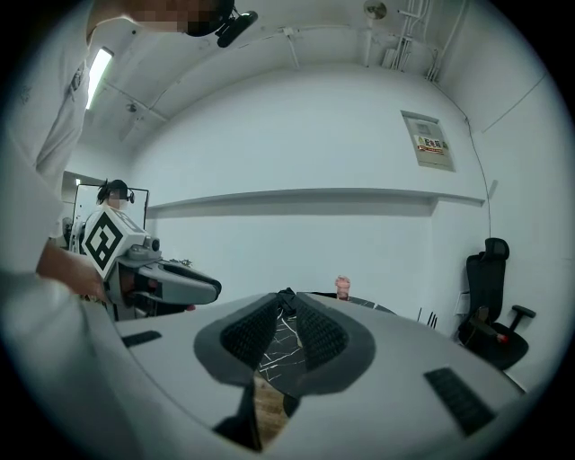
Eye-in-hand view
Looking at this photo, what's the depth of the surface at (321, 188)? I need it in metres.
~0.854 metres.
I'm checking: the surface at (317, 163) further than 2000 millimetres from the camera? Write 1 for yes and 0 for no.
0
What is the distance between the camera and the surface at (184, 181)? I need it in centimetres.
~120.3 centimetres.
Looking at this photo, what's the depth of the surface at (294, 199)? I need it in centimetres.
~105.0 centimetres.
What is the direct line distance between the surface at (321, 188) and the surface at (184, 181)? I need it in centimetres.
~137.8 centimetres.
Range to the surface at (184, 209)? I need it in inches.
~54.3 inches.
